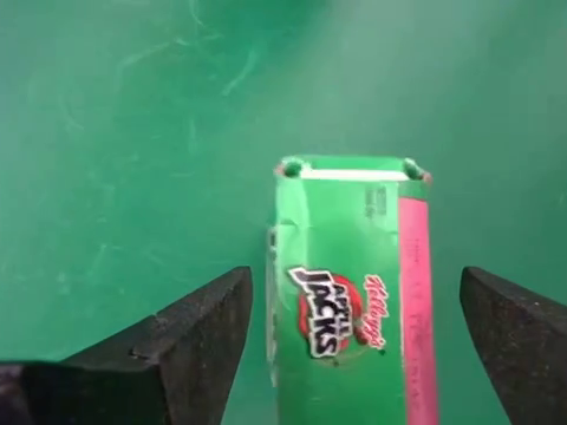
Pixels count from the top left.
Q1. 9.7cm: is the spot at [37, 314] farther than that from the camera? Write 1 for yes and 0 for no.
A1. 1

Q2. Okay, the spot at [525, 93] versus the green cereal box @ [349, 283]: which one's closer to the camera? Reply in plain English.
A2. Between the spot at [525, 93] and the green cereal box @ [349, 283], the one more in the foreground is the green cereal box @ [349, 283].

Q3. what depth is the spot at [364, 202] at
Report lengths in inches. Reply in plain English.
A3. Looking through the camera, the spot at [364, 202] is about 3.5in away.

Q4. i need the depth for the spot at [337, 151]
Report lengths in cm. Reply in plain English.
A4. Seen from the camera, the spot at [337, 151] lies at a depth of 22.1cm.

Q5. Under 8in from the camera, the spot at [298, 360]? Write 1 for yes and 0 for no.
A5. 1

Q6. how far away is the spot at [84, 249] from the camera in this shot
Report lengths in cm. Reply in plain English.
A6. The camera sees the spot at [84, 249] at a depth of 20.6cm.

